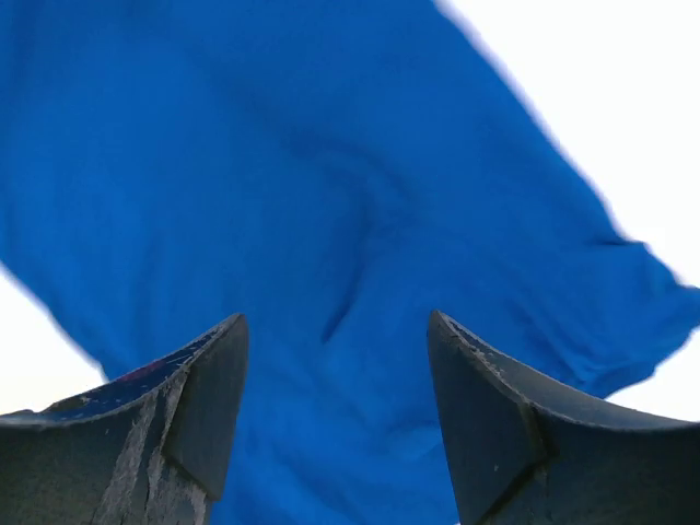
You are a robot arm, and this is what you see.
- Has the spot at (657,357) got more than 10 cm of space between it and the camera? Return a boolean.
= true
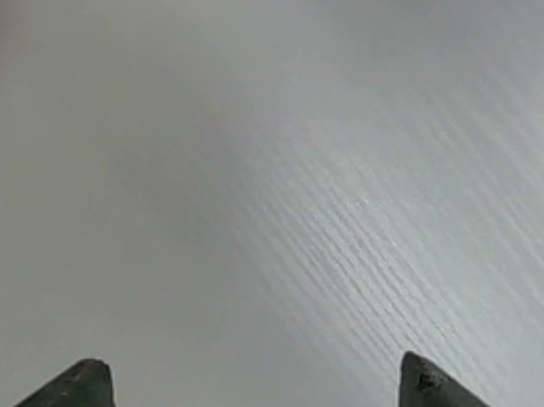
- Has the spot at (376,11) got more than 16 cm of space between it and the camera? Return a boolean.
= true
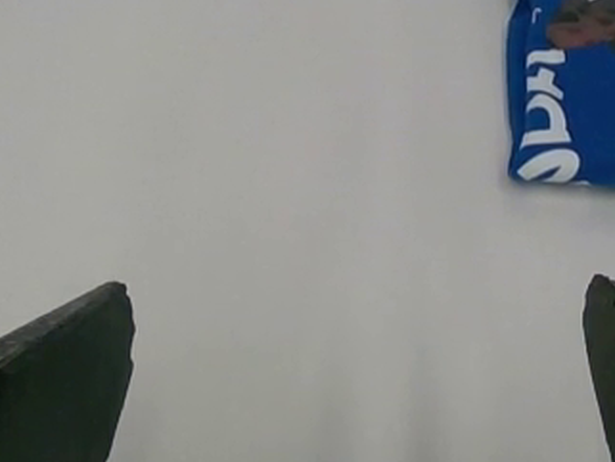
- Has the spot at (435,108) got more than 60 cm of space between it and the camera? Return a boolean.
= false
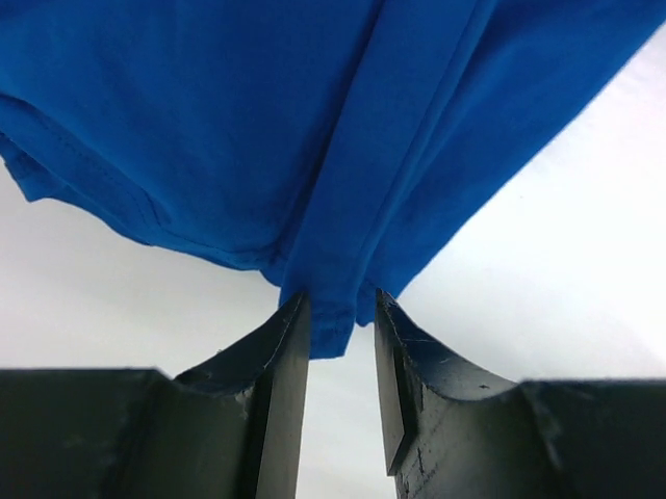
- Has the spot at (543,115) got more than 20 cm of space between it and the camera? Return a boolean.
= false
